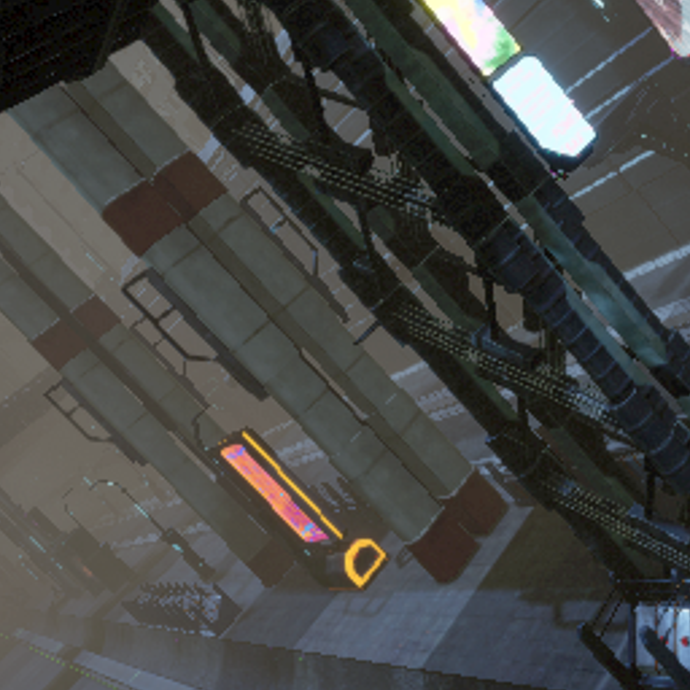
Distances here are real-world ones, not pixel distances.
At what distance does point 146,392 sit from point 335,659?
10.9m

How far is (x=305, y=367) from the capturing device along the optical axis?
1816cm

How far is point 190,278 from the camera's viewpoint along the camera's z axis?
1758 cm

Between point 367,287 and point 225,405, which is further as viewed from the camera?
point 225,405

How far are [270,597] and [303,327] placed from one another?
12.4m

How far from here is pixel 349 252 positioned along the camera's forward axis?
1114 cm

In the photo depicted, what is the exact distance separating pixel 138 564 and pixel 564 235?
47.0 meters

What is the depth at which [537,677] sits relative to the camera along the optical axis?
13.4 meters

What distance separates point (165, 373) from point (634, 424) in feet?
67.9

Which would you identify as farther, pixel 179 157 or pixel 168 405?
pixel 168 405

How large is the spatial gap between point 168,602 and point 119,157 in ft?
71.3

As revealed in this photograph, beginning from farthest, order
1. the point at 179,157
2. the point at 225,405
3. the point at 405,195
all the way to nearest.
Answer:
the point at 225,405
the point at 179,157
the point at 405,195

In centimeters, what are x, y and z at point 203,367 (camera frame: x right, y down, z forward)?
(-864, 115, 5936)

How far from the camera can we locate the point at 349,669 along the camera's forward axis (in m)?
19.8

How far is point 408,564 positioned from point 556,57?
14277 millimetres

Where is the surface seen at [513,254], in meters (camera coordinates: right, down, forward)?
(1.79, -0.97, 8.84)

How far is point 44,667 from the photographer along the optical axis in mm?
54718

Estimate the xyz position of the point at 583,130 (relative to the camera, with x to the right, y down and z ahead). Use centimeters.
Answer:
(287, -259, 985)

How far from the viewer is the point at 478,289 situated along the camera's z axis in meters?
32.6

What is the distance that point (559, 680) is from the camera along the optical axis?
12.9 meters

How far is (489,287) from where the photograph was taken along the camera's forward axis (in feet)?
31.2

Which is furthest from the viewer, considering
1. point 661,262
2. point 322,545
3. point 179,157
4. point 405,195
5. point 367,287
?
point 661,262

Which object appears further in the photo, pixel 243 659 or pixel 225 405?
pixel 225 405
